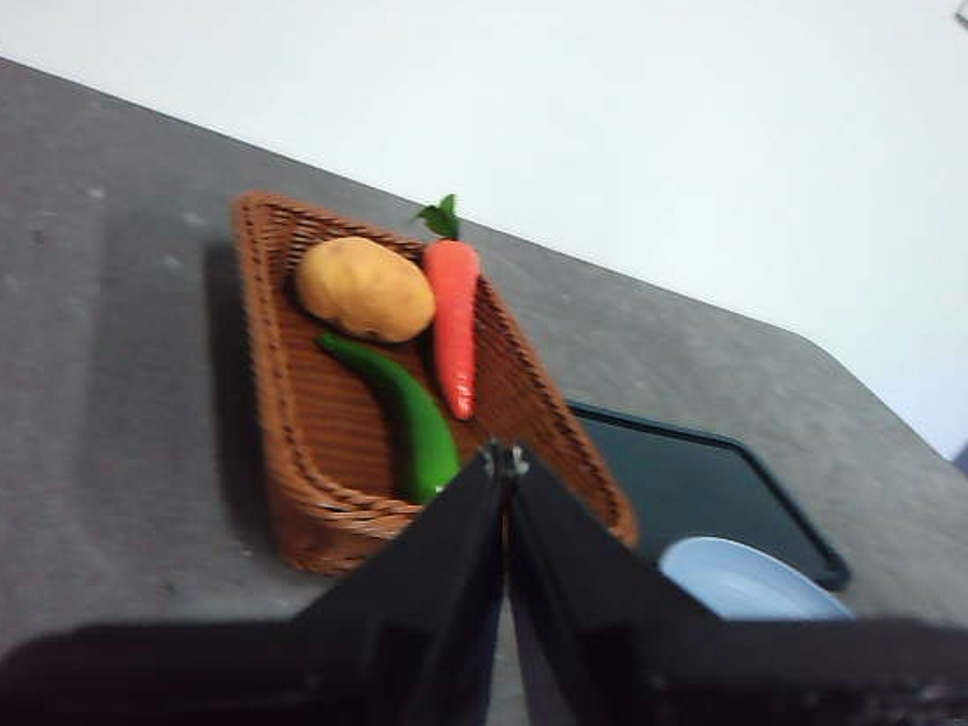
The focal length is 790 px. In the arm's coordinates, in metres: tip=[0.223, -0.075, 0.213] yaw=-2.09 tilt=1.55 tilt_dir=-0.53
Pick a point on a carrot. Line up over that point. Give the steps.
Carrot: at (454, 326)
Going straight down, the gripper lands: below the image
Error right in the image ≈ 0.033 m
Error up in the image ≈ 0.381 m
Image right, in the arm's axes = (cos(yaw), sin(yaw)) = (cos(-2.09), sin(-2.09)) = (-0.496, -0.868)
Image up, in the arm's axes = (-sin(yaw), cos(yaw)) = (0.868, -0.496)
Move = error right × image right + error up × image up = 0.033 × (-0.496, -0.868) + 0.381 × (0.868, -0.496) = (0.314, -0.218) m
Target = tip + move = (0.223, -0.075) + (0.314, -0.218) = (0.537, -0.293) m
Length of the move = √(0.314² + (-0.218)²) = 0.382 m
Already lined up (within 0.02 m)? 0.382 ≥ 0.02, so no
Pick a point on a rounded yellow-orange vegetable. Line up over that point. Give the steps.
Rounded yellow-orange vegetable: at (364, 286)
Going straight down, the gripper lands: below the image
Error right in the image ≈ -0.031 m
Error up in the image ≈ 0.362 m
Image right, in the arm's axes = (cos(yaw), sin(yaw)) = (cos(-2.09), sin(-2.09)) = (-0.496, -0.868)
Image up, in the arm's axes = (-sin(yaw), cos(yaw)) = (0.868, -0.496)
Move = error right × image right + error up × image up = -0.031 × (-0.496, -0.868) + 0.362 × (0.868, -0.496) = (0.330, -0.153) m
Target = tip + move = (0.223, -0.075) + (0.330, -0.153) = (0.553, -0.228) m
Length of the move = √(0.330² + (-0.153)²) = 0.364 m
Already lined up (within 0.02 m)? 0.364 ≥ 0.02, so no
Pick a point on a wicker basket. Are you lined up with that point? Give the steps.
Wicker basket: at (308, 466)
Going straight down, the gripper lands: below the image
Error right in the image ≈ -0.021 m
Error up in the image ≈ 0.165 m
Image right, in the arm's axes = (cos(yaw), sin(yaw)) = (cos(-2.09), sin(-2.09)) = (-0.496, -0.868)
Image up, in the arm's axes = (-sin(yaw), cos(yaw)) = (0.868, -0.496)
Move = error right × image right + error up × image up = -0.021 × (-0.496, -0.868) + 0.165 × (0.868, -0.496) = (0.154, -0.064) m
Target = tip + move = (0.223, -0.075) + (0.154, -0.064) = (0.377, -0.139) m
Length of the move = √(0.154² + (-0.064)²) = 0.167 m
Lined up (within 0.02 m)? 0.167 ≥ 0.02, so no
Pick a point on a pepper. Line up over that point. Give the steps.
Pepper: at (401, 413)
Going straight down, the gripper lands: below the image
Error right in the image ≈ 0.018 m
Error up in the image ≈ 0.283 m
Image right, in the arm's axes = (cos(yaw), sin(yaw)) = (cos(-2.09), sin(-2.09)) = (-0.496, -0.868)
Image up, in the arm's axes = (-sin(yaw), cos(yaw)) = (0.868, -0.496)
Move = error right × image right + error up × image up = 0.018 × (-0.496, -0.868) + 0.283 × (0.868, -0.496) = (0.237, -0.156) m
Target = tip + move = (0.223, -0.075) + (0.237, -0.156) = (0.460, -0.231) m
Length of the move = √(0.237² + (-0.156)²) = 0.284 m
Already lined up (within 0.02 m)? 0.284 ≥ 0.02, so no
